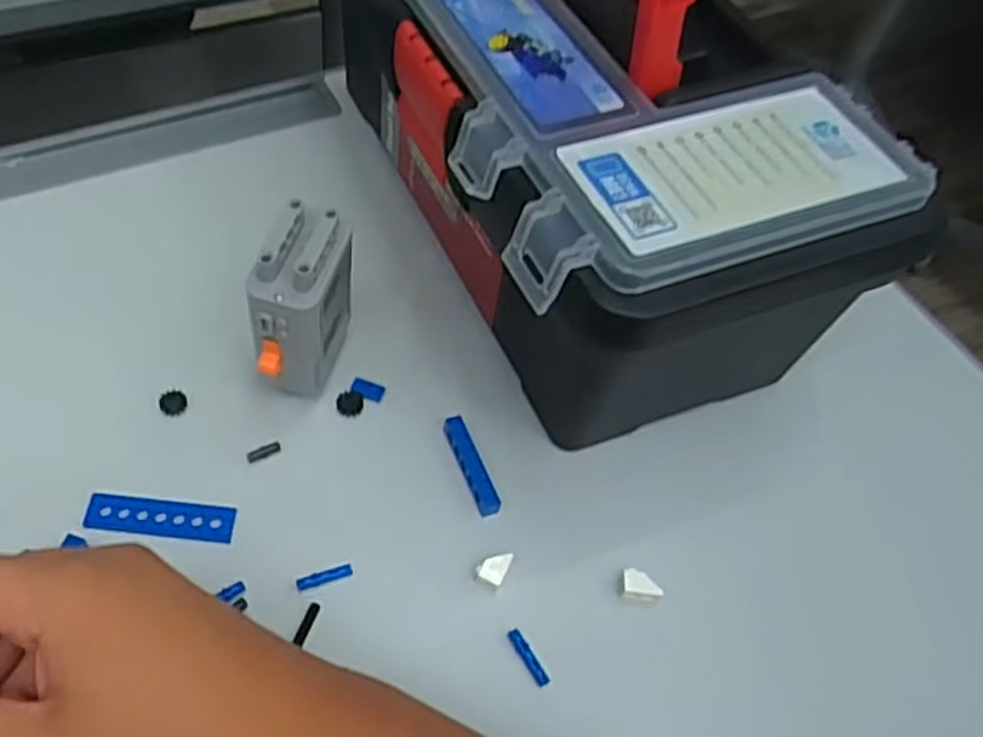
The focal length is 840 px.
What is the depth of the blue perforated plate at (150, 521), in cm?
36.2
